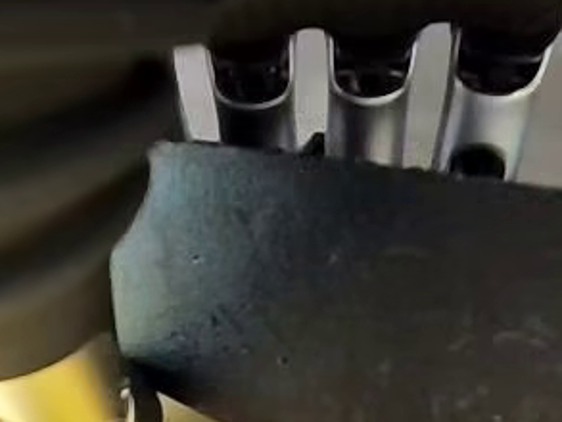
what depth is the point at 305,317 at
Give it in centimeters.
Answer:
8.8 centimeters
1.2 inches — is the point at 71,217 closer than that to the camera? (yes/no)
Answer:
no
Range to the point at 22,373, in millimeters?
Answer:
85 millimeters
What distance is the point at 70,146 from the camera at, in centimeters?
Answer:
6.2 centimeters
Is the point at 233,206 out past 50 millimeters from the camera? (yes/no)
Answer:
yes
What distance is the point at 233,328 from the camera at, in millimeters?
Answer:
96 millimeters
